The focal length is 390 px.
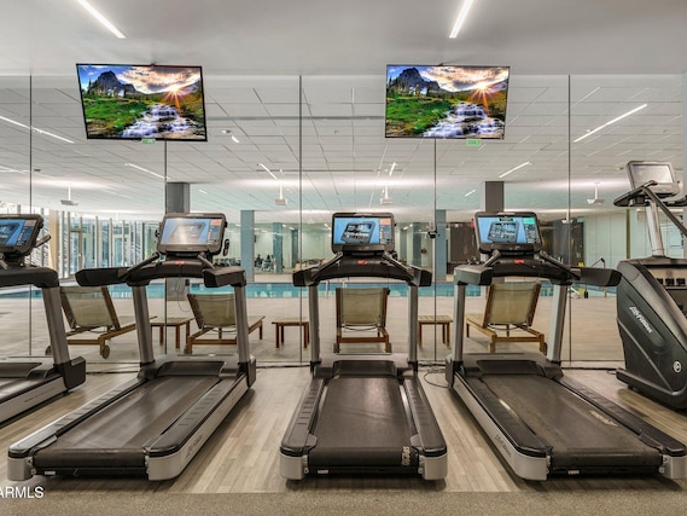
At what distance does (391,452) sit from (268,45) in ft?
12.4

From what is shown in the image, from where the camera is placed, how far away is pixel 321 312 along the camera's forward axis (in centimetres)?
771

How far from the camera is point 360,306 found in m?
4.94

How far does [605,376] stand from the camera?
406cm

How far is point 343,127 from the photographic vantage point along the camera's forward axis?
20.6ft

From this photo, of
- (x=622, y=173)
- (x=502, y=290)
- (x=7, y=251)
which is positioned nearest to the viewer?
(x=7, y=251)

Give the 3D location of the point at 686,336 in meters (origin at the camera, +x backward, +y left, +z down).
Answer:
(-2.91, -2.56, 0.59)

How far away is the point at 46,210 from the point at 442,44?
17.0 metres

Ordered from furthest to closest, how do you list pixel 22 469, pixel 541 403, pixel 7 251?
pixel 7 251 → pixel 541 403 → pixel 22 469

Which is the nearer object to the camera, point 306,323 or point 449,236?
point 306,323

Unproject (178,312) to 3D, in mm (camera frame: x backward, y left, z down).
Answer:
(-6031, 2566, 843)

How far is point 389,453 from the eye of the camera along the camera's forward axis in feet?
6.86

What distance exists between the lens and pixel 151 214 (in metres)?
15.0

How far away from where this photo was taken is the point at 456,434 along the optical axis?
2.76 meters

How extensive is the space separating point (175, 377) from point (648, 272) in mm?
4180

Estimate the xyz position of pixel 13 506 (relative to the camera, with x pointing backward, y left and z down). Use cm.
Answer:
(-199, 168, 127)

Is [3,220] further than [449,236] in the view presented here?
No

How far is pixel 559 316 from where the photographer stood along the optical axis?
11.7ft

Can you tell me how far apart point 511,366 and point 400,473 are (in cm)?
182

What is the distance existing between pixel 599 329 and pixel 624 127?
3357mm

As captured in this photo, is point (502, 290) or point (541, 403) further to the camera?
point (502, 290)

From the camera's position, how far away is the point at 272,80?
15.4 ft

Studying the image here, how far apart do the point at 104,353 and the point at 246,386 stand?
216 centimetres
